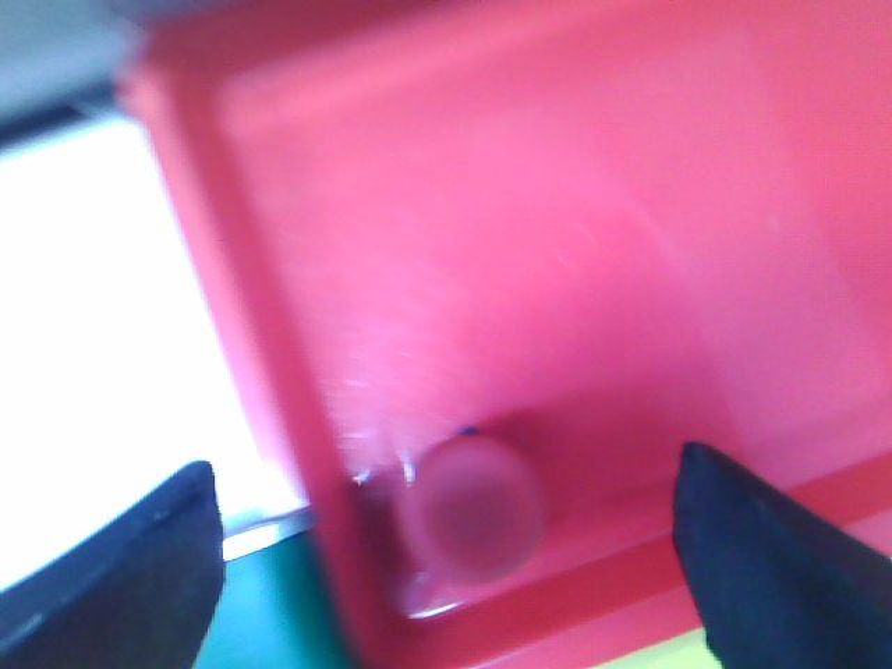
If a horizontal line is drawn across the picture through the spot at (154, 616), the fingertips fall above it.
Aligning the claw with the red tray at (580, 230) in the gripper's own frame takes 53 mm to the right and 6 mm up.
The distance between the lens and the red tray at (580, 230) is 282 mm.
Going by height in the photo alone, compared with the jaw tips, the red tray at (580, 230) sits higher.
